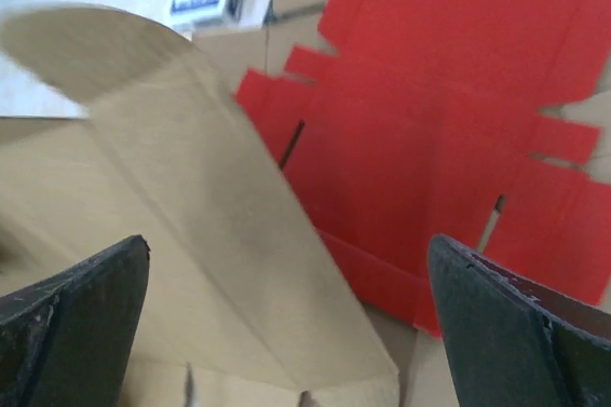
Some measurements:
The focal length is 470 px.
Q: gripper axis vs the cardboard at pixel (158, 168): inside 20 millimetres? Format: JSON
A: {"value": false}
